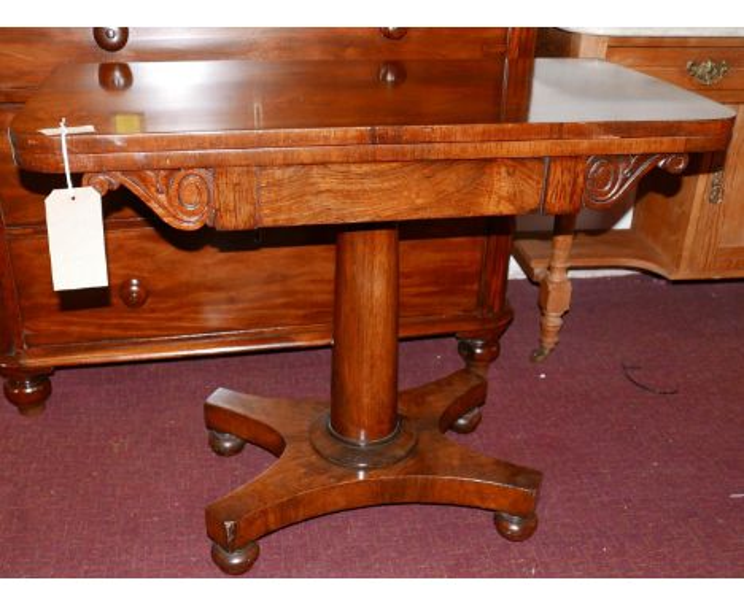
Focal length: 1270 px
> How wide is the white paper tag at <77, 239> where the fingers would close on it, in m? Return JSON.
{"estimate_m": 0.07}
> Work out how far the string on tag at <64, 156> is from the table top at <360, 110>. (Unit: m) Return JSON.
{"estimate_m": 0.40}
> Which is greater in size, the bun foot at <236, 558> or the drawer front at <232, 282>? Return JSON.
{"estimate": "drawer front"}
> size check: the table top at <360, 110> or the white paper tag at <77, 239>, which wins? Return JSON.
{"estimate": "table top"}
